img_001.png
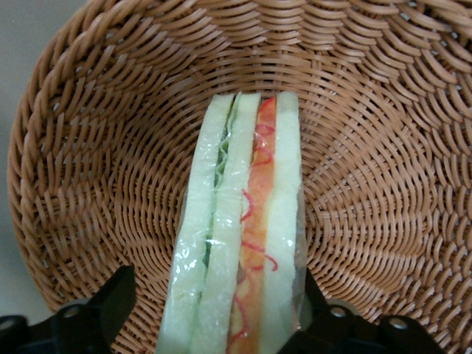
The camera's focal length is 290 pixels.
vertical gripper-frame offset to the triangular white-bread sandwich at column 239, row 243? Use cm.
3.4 centimeters up
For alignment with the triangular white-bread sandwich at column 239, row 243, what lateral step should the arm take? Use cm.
1.2 centimeters to the right
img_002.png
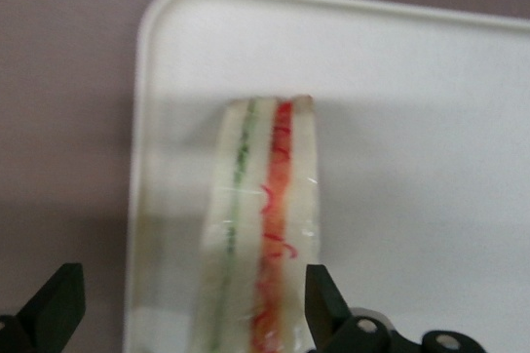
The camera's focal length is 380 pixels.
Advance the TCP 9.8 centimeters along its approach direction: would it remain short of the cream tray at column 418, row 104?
nope
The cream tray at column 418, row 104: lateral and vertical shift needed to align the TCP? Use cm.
12.5 centimeters to the right / 6.7 centimeters up
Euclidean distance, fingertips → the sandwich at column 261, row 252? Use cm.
approx. 2.9 centimeters
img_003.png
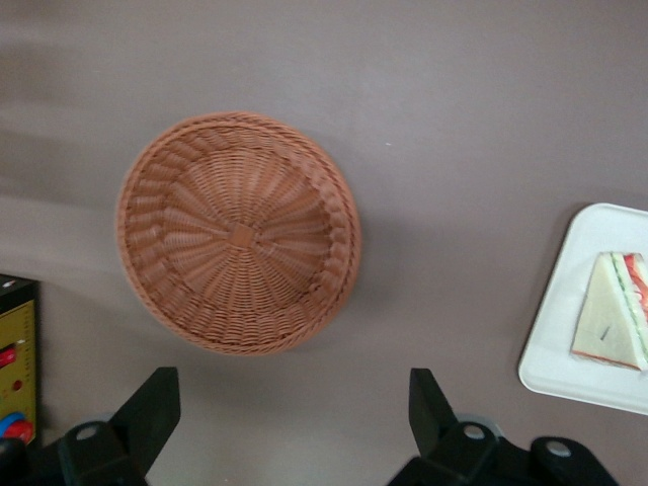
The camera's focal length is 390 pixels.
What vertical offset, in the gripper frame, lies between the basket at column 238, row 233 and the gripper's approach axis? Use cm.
1.4 centimeters up
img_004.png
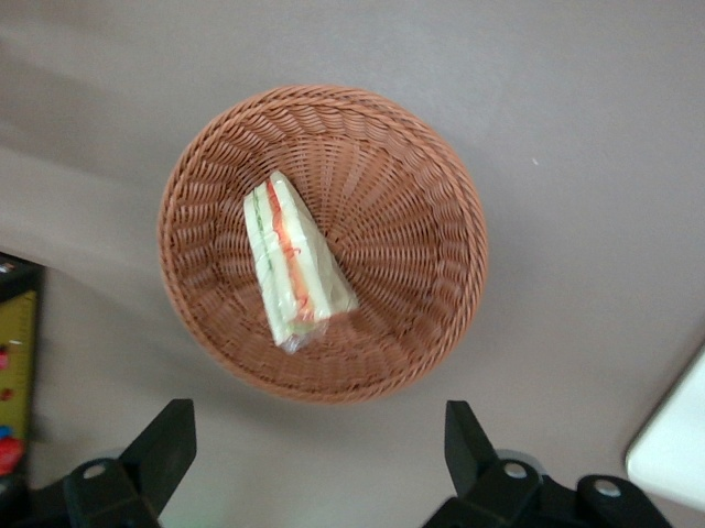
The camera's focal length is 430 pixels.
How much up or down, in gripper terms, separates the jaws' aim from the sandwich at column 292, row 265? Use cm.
2.6 centimeters up
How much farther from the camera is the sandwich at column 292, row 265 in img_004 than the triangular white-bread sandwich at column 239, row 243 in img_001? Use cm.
21.8 centimeters
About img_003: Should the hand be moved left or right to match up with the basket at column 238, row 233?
left
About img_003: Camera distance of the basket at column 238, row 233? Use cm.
approx. 50.3 centimeters
